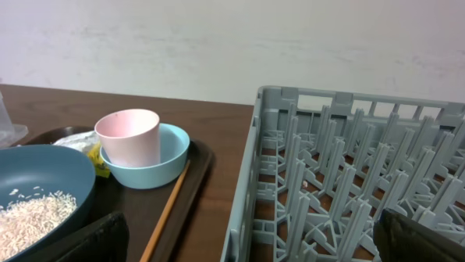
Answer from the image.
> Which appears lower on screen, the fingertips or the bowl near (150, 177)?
the fingertips
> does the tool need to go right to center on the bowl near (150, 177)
no
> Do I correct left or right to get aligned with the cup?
left
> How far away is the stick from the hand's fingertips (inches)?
8.9
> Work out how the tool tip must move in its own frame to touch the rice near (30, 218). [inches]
left 9.8; down 5.1; forward 5.9
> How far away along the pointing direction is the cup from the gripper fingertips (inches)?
9.9
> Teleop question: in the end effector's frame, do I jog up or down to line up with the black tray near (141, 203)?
down
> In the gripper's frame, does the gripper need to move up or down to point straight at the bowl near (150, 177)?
down
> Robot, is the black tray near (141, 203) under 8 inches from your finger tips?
no
